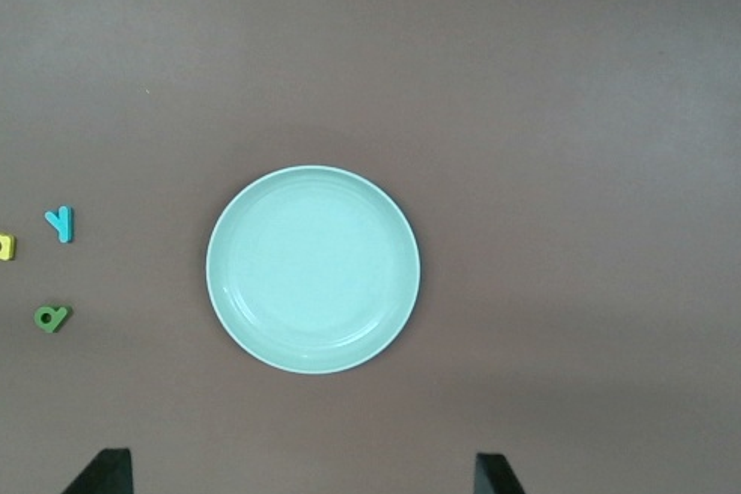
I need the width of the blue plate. 7.8 inches
